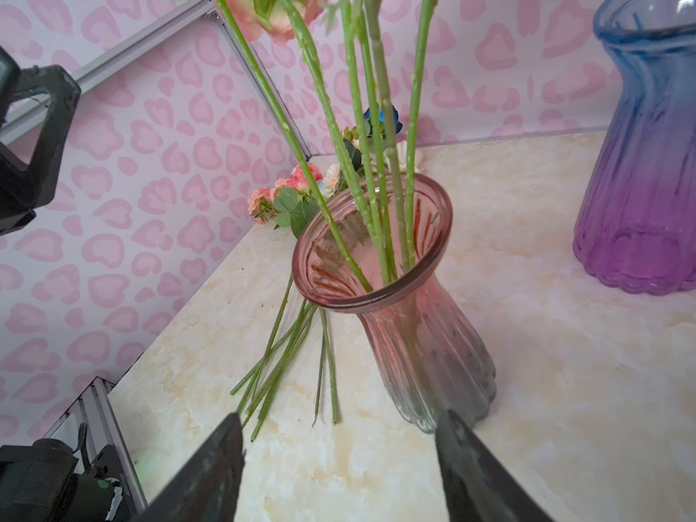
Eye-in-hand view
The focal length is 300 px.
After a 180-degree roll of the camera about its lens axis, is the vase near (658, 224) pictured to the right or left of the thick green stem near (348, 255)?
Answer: left
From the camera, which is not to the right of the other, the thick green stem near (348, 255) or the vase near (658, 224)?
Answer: the thick green stem
